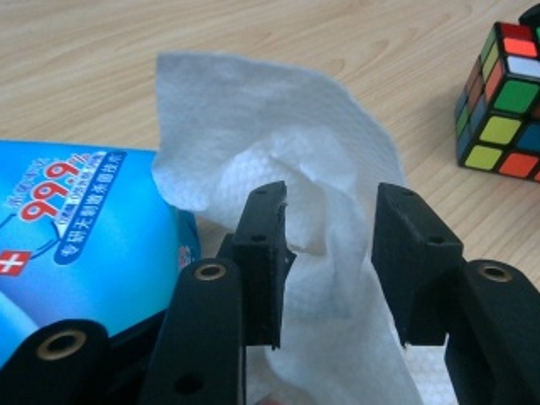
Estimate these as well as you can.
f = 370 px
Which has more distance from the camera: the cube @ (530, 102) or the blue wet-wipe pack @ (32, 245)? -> The cube is more distant.
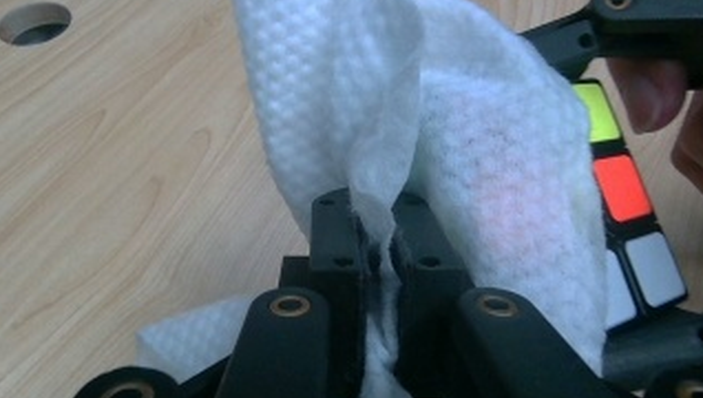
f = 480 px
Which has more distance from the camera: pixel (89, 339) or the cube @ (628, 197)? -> Pixel (89, 339) is more distant.
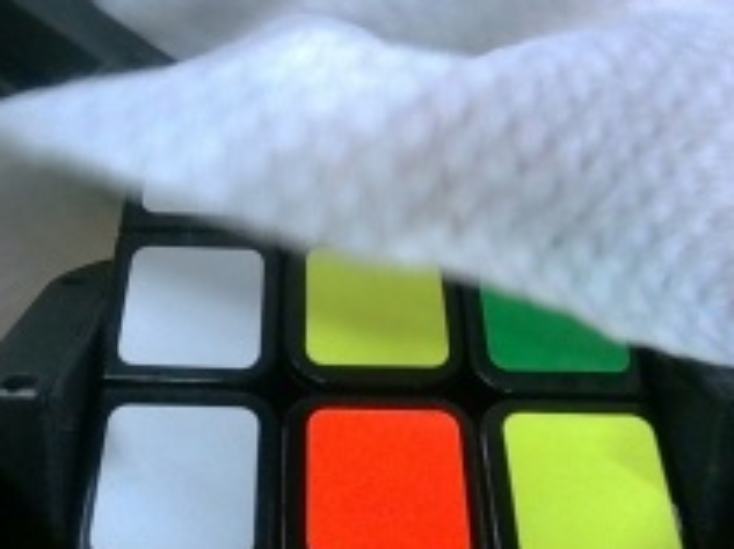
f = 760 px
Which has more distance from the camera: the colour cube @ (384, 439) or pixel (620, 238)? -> Pixel (620, 238) is more distant.
